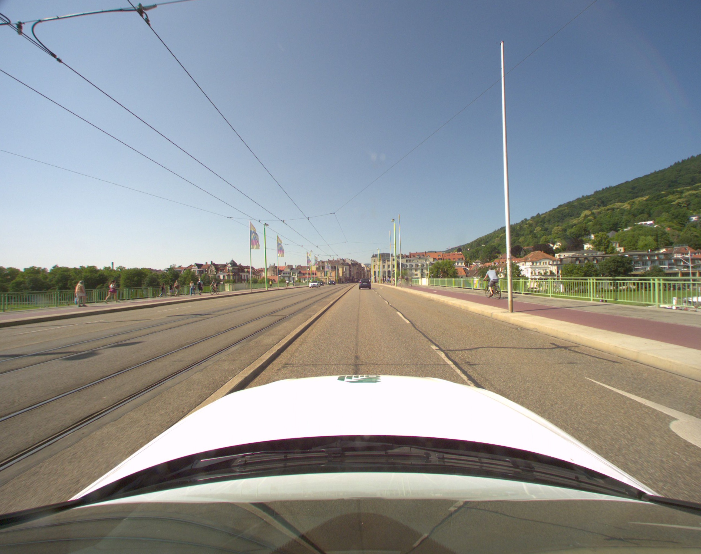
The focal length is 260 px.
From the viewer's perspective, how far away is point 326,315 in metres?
10.6

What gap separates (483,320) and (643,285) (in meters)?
6.10

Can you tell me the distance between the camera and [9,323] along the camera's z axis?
36.1ft

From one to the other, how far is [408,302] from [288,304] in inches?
278

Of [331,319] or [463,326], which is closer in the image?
[463,326]

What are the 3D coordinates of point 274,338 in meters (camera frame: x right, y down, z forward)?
(-1.93, 1.48, 6.28)

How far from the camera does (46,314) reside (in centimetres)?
1332

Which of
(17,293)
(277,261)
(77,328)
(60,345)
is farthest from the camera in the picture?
(277,261)

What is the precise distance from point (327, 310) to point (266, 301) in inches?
287

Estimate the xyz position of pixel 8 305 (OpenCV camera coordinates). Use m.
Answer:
(-19.64, 1.66, 14.84)

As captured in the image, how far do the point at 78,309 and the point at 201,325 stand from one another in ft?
45.6

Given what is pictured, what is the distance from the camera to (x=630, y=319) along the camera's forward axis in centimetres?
703

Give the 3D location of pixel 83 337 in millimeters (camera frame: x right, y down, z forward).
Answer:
(-7385, 1657, 7121)

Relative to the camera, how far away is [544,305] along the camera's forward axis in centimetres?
1057

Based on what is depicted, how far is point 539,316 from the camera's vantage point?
8108 millimetres

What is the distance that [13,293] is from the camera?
49.2ft

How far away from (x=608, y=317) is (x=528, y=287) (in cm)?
936

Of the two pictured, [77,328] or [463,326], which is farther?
[77,328]

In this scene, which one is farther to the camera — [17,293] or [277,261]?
[277,261]

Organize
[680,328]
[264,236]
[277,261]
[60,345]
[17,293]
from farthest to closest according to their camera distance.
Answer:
[277,261] → [264,236] → [17,293] → [60,345] → [680,328]

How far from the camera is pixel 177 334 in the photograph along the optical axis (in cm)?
713

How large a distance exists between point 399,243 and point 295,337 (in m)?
30.8

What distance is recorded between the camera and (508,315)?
347 inches
